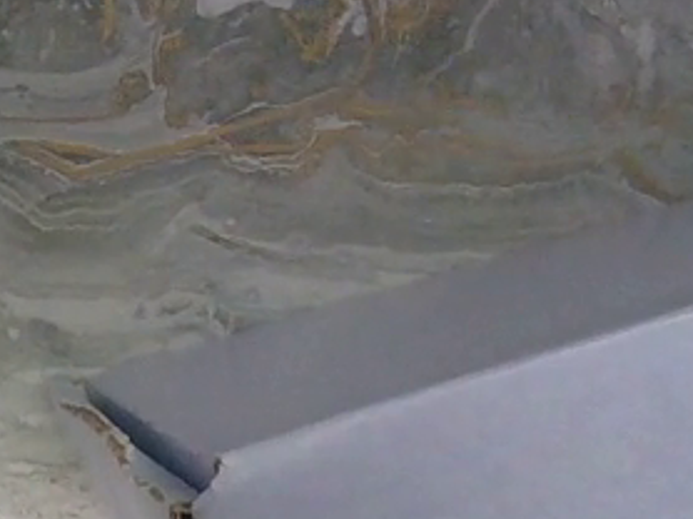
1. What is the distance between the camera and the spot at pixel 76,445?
211 mm
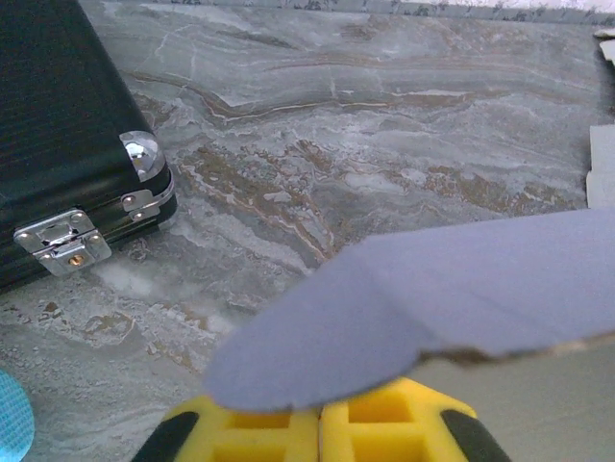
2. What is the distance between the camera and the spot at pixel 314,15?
337 mm
